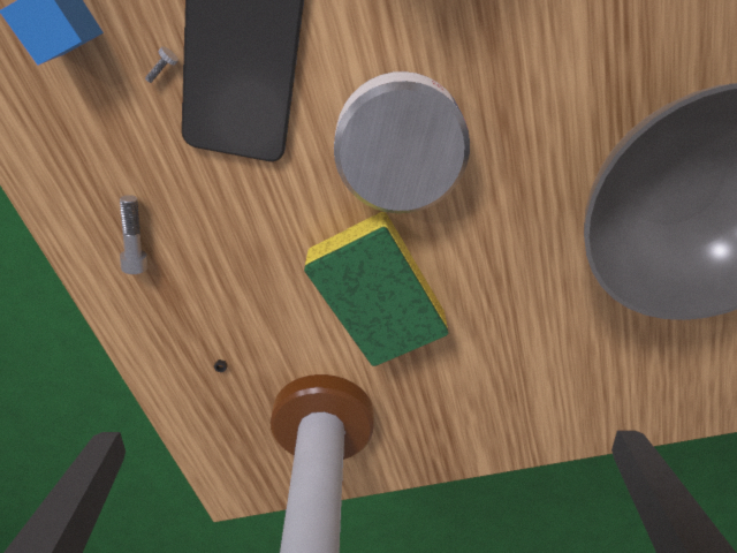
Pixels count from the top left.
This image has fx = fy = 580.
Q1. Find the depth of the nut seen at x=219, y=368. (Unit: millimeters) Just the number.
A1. 488

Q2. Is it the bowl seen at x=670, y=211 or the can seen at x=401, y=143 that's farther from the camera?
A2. bowl

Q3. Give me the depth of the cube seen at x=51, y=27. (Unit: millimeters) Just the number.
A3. 323

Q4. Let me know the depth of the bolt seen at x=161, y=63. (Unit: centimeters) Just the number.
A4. 35.6

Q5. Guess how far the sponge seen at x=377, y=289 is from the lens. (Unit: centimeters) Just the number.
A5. 41.3

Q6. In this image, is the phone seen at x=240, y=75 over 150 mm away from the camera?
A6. Yes

